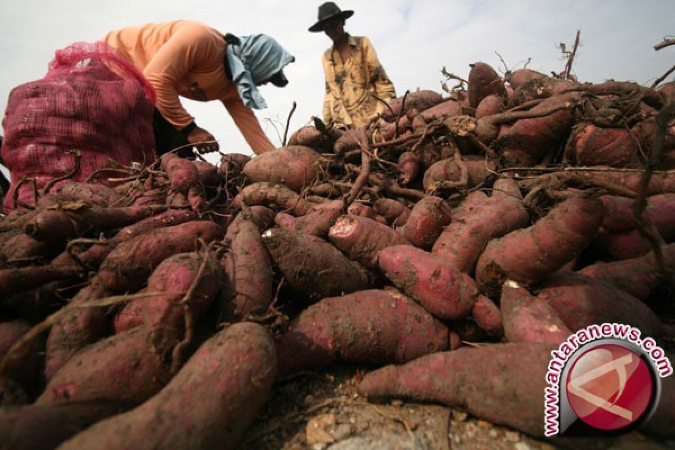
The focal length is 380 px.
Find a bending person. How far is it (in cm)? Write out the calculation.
Pixel: (202, 78)
Endpoints: (104, 40), (263, 98)
Size in pixels = √((263 - 104)² + (98 - 40)²) = 169 px
Actual size ≈ 75.7 cm
Distance from the camera = focal length · actual size / size in pixels = 380 · 75.7 / 169 = 170.2 cm
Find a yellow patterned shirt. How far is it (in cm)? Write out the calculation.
Pixel: (354, 85)
Endpoints: (350, 127), (360, 36)
Size in pixels = √((360 - 350)² + (127 - 36)²) = 92 px
Actual size ≈ 50.1 cm
Distance from the camera = focal length · actual size / size in pixels = 380 · 50.1 / 92 = 206.9 cm
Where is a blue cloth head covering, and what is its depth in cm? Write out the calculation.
Pixel: (255, 65)
Endpoints: (244, 104), (264, 34)
Size in pixels = √((264 - 244)² + (104 - 34)²) = 73 px
Actual size ≈ 35.9 cm
Distance from the camera = focal length · actual size / size in pixels = 380 · 35.9 / 73 = 186.9 cm
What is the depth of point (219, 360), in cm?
60.3
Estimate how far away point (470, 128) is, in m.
1.081
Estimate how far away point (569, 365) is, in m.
0.643
